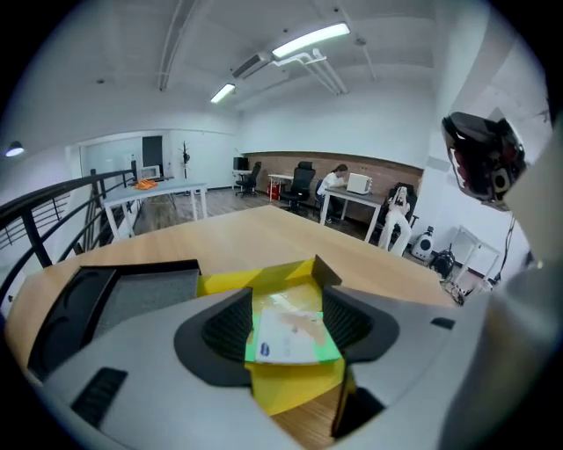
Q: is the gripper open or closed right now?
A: partly open, around a packet
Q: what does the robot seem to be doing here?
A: it seems to be picking up a packet from a yellow box or putting it in.
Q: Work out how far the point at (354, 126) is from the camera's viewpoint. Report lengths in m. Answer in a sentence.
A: In camera coordinates, the point at (354, 126) has a depth of 2.13 m.
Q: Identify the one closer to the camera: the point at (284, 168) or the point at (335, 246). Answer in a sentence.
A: In the depth comparison of the point at (284, 168) and the point at (335, 246), the closer one is the point at (335, 246).
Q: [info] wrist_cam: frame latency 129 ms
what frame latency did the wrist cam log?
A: 129 ms
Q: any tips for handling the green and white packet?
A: grip it gently so it doesn't get crushed
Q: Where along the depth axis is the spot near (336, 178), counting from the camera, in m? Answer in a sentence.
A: From the lens, the spot near (336, 178) is about 2.27 m away.
